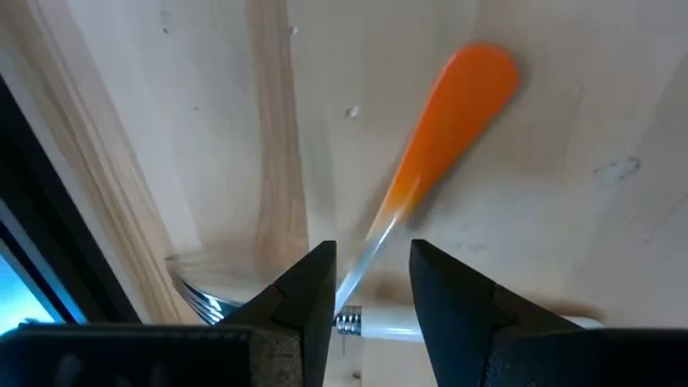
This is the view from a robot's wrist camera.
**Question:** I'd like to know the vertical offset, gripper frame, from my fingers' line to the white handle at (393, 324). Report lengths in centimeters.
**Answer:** Down: 3.0 centimetres

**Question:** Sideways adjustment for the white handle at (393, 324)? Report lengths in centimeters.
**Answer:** Right: 0.7 centimetres

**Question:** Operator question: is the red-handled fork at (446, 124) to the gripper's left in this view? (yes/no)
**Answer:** No

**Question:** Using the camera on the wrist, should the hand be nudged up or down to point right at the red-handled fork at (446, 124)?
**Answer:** Up

